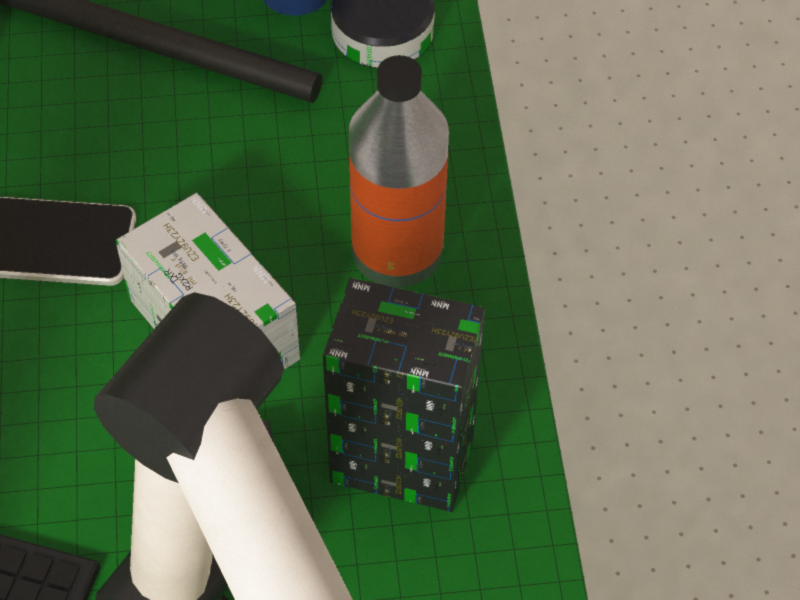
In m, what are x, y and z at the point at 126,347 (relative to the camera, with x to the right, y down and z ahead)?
(-0.201, 0.035, 1.252)

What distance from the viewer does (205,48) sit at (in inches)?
54.45

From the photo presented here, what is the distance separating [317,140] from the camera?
1362mm

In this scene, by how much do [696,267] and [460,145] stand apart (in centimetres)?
78.2

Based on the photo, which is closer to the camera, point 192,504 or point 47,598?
point 192,504

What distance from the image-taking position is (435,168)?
118.2cm

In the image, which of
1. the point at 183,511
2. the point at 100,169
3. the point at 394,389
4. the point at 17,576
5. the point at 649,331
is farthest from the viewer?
the point at 649,331

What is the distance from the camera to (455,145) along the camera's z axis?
136.0 centimetres

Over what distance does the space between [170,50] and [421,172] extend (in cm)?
31.8

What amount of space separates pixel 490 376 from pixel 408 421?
163mm

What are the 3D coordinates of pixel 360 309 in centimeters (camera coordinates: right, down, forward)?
(-2.5, 0.6, 107.0)

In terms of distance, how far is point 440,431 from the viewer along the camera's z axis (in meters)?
1.090

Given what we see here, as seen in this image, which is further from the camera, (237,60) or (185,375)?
(237,60)

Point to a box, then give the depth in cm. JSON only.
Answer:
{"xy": [401, 392], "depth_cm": 106.3}

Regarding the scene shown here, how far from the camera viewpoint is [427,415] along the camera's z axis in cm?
107.8

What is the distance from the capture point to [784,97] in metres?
2.224

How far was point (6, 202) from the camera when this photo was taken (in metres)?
1.315

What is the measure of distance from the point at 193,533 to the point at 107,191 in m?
0.503
